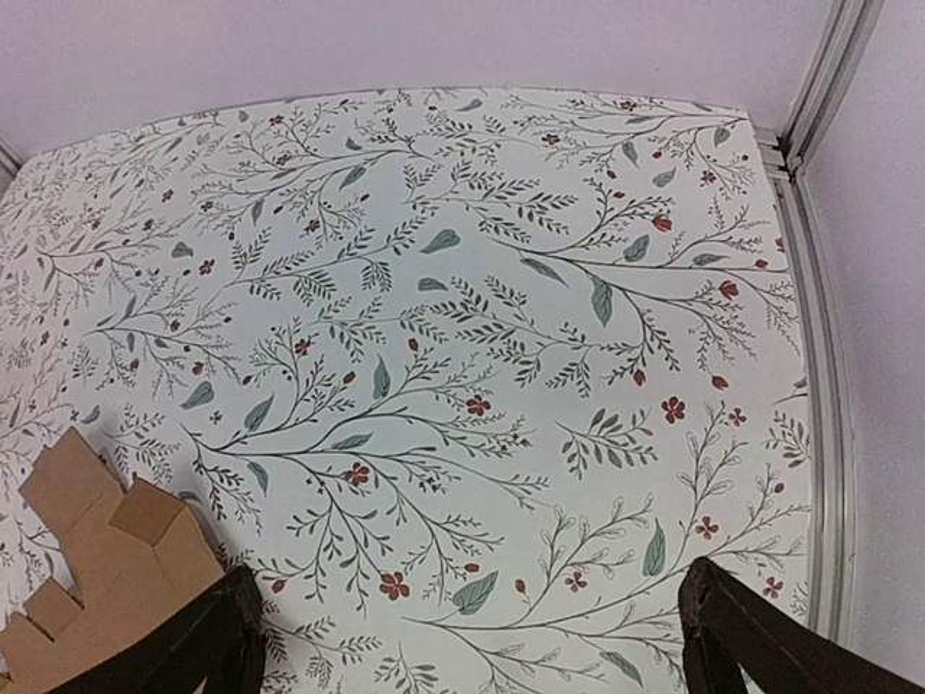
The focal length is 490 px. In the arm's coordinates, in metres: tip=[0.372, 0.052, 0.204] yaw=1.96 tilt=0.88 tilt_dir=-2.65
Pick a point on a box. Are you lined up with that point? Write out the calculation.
Box: at (101, 557)
Going straight down, the gripper lands at: (513, 574)
Error right in the picture ≈ -0.323 m
Error up in the picture ≈ -0.015 m, ignoring height (the point only appears above the landing spot because of the viewpoint)
Picture right, in the arm's axes = (cos(yaw), sin(yaw)) = (cos(1.96), sin(1.96)) = (-0.379, 0.925)
Picture up, in the arm's axes = (-sin(yaw), cos(yaw)) = (-0.925, -0.379)
Move = error right × picture right + error up × picture up = -0.323 × (-0.379, 0.925) + (-0.015) × (-0.925, -0.379) = (0.136, -0.293) m
Target = tip + move = (0.372, 0.052) + (0.136, -0.293) = (0.508, -0.241) m
Length of the move = √(0.136² + (-0.293)²) = 0.323 m
Lined up (within 0.02 m)? 0.323 ≥ 0.02, so no
